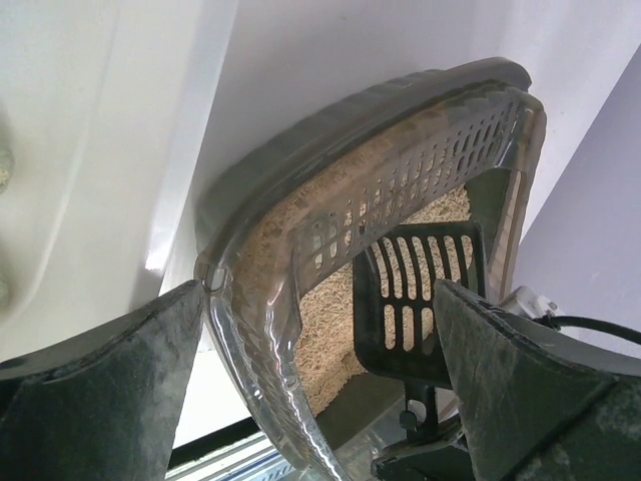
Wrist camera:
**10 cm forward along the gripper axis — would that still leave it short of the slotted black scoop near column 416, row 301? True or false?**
False.

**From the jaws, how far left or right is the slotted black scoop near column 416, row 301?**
Right: 6.6 cm.

